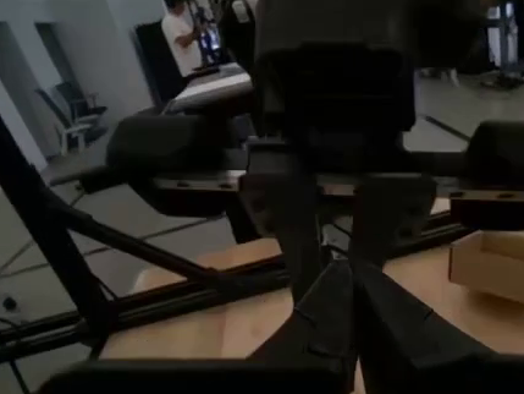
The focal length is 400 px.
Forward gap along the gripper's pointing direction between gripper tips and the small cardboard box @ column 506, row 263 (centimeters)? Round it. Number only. 31
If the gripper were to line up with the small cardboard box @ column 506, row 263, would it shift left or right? right
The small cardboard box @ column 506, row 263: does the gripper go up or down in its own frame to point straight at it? down
